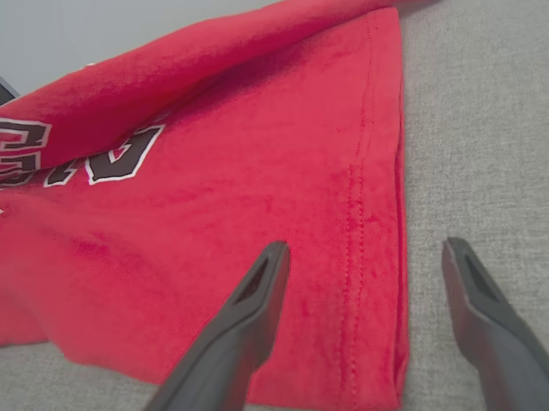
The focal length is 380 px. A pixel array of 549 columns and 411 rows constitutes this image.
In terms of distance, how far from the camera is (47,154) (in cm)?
23.0

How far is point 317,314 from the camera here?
4.40 inches

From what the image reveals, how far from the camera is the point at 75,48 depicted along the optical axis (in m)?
0.790

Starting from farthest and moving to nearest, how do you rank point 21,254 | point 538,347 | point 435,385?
point 21,254 > point 435,385 > point 538,347

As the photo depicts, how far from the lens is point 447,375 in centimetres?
8.6

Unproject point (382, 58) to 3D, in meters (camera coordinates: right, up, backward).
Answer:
(0.052, 0.072, -0.176)

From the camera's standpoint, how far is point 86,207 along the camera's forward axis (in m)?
0.207

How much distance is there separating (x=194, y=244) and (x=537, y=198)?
4.72 inches

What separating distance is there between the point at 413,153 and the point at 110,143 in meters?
0.172

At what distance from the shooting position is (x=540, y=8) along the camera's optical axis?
155 mm

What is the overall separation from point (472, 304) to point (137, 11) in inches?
30.11

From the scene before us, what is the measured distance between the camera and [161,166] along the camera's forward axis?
20.3 cm

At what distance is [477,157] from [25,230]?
214 millimetres

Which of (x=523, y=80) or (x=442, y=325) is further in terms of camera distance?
(x=523, y=80)

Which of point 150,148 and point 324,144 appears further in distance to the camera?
point 150,148

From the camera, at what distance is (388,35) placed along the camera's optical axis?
0.184 m

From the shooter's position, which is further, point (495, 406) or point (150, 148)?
point (150, 148)

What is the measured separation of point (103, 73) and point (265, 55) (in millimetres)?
82

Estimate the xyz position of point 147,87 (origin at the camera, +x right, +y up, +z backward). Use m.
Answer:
(-0.064, 0.061, -0.210)

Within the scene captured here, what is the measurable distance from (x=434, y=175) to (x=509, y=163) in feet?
0.081

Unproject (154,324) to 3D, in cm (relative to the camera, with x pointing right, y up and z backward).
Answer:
(-3.9, -4.0, -14.1)

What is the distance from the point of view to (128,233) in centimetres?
17.1

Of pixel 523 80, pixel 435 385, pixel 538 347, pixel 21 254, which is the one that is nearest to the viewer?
pixel 538 347
